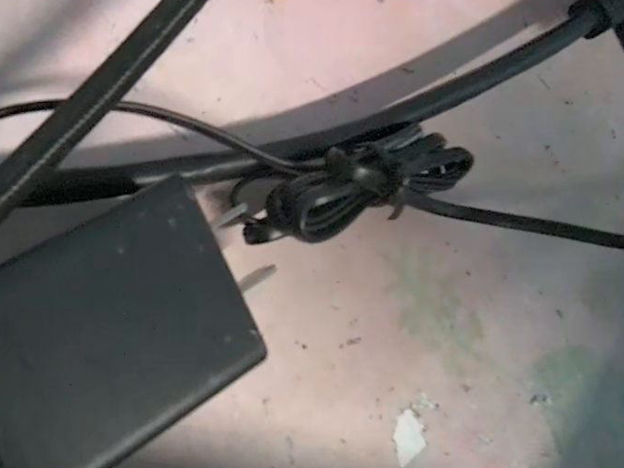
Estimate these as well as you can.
1. closer to camera: the surface at (468, 351) or the surface at (85, 109)?
surface at (85, 109)
2. How much further away from here is the surface at (503, 360) than the surface at (342, 277)? [cm]
2.9
3. What's the z-distance of the surface at (552, 418) from the camera? [cm]
19.4
4. Find the distance between the surface at (485, 410) and the camera. [cm]
17.9
5. What is the Euclidean distance between the surface at (468, 351) and the surface at (342, 277)? [cm]
4.3
